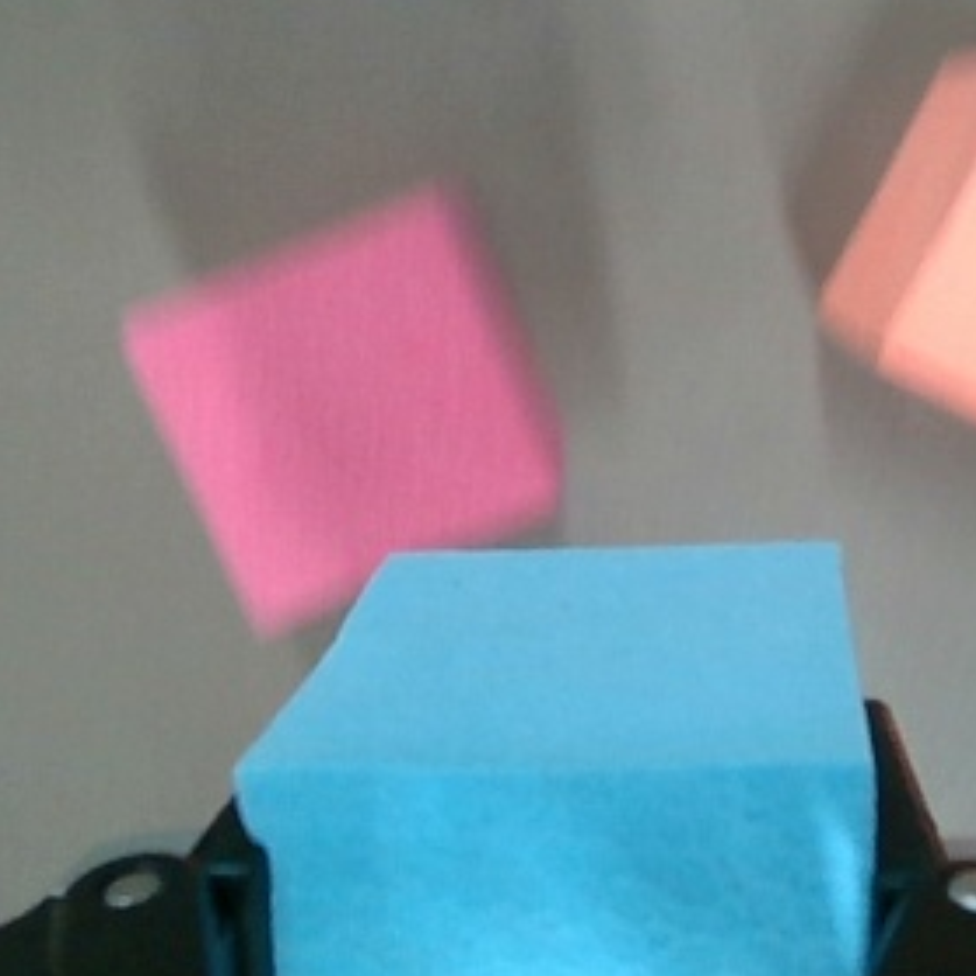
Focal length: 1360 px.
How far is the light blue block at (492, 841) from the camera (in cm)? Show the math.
Real span ≈ 5.3 cm
Endpoints: (269, 848), (874, 831)
Span in the image = √((874 - 269)² + (848 - 831)²) = 605 px
Depth = focal length × real span / span in the image = 1360 × 5.3 / 605 = 11.9 cm
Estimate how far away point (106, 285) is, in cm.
29.0
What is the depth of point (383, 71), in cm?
29.1
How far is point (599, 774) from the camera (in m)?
0.12
